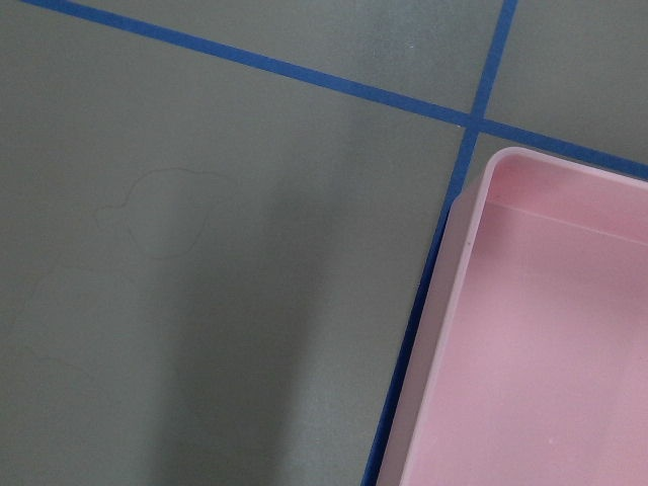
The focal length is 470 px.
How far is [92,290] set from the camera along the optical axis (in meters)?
0.342

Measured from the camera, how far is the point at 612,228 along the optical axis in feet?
1.048

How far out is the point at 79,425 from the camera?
339 mm

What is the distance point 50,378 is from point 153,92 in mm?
222

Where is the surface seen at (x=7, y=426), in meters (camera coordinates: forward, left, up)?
(0.341, 0.232, -0.136)

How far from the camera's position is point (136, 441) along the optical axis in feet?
1.108

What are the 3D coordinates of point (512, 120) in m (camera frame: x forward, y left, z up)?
(0.337, -0.135, 0.087)

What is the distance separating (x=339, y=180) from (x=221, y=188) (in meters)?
0.087

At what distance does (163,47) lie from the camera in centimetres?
34.6

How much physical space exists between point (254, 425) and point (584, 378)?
236mm

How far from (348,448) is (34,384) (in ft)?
0.764

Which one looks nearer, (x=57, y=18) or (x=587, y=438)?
(x=587, y=438)

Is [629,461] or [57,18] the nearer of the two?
[629,461]

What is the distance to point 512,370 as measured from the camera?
0.330 m

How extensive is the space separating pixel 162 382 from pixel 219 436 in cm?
5.7

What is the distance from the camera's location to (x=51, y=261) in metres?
0.343

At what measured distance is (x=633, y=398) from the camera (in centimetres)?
32.7

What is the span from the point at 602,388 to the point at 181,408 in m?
0.299

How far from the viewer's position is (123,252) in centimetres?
34.2

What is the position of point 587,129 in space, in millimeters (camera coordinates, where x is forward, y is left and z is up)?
(335, -188, 81)
